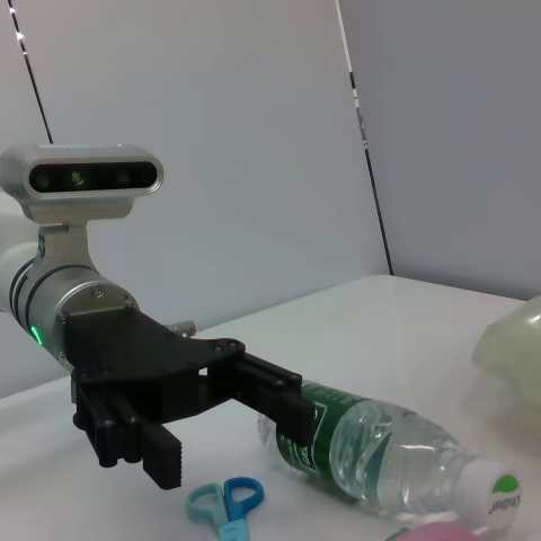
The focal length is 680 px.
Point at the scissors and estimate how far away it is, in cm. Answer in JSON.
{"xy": [227, 513], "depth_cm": 44.6}
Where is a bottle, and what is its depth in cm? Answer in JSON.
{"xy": [391, 459], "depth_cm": 38.4}
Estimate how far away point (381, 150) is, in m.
0.90
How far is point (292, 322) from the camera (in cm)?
83.5
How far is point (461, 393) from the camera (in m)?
0.54
